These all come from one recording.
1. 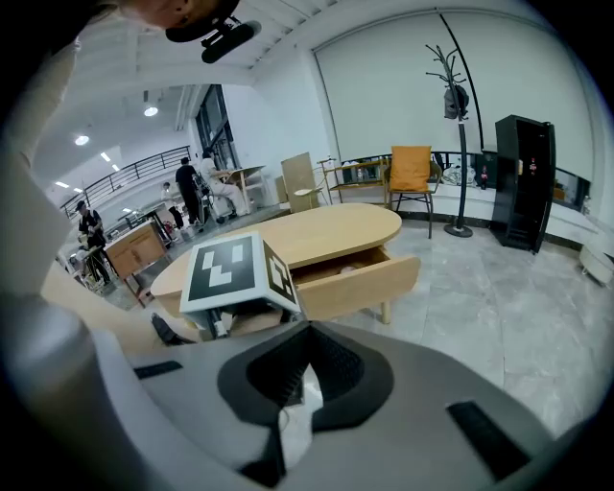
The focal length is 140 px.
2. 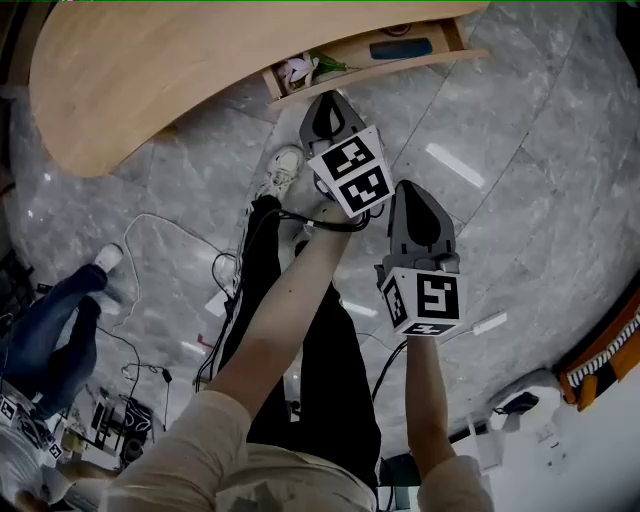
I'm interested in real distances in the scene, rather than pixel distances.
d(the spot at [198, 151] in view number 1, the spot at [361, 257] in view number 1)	7.51 m
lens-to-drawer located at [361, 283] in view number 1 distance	0.28 m
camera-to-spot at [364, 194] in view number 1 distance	1.71 m
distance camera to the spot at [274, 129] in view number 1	1.94 m
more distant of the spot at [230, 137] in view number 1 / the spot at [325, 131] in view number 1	The spot at [230, 137] in view number 1
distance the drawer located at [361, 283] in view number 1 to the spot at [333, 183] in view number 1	1.83 m
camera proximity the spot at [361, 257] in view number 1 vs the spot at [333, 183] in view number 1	The spot at [361, 257] in view number 1
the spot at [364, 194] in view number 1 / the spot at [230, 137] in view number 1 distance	3.99 m
